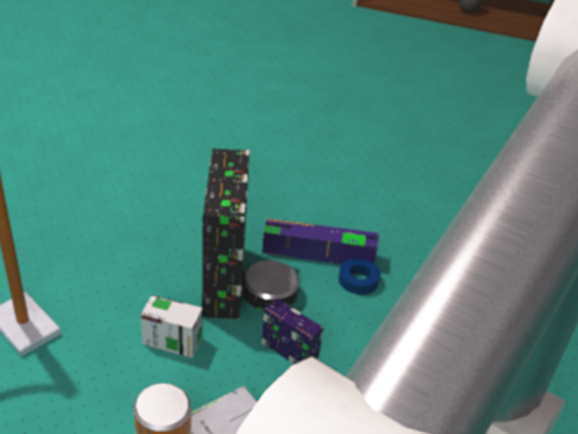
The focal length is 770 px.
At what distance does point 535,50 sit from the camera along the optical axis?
24.27 inches

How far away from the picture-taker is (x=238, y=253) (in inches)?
41.77

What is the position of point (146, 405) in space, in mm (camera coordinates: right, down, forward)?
(-161, 214, 859)

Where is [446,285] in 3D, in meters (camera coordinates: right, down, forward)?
(0.091, 0.041, 0.469)

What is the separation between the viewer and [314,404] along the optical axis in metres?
0.42

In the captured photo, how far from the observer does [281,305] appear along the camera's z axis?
3.524ft

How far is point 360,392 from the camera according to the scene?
43.4 cm

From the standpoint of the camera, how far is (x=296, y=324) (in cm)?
104.8

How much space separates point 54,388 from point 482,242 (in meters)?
0.72

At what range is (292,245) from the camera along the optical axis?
1.25m

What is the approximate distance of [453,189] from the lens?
4.724 feet

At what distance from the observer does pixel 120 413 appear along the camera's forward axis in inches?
39.03

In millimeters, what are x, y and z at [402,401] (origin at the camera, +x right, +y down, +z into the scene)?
(60, 99, 424)
